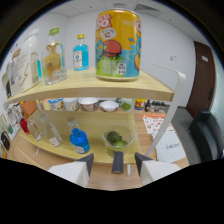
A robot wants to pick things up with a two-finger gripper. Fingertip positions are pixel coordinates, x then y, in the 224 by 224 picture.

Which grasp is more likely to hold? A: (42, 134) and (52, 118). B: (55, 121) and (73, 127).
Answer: A

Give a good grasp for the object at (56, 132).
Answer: [[41, 130], [53, 122]]

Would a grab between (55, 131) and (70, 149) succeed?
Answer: No

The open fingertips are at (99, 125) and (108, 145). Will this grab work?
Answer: No

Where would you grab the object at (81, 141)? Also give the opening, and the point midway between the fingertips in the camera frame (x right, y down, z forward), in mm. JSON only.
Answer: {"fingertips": [[69, 141], [84, 122]], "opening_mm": 55, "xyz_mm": [-68, 37, 160]}

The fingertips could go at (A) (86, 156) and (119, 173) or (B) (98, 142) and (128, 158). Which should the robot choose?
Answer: B

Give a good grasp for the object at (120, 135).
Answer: [[96, 145], [130, 156]]

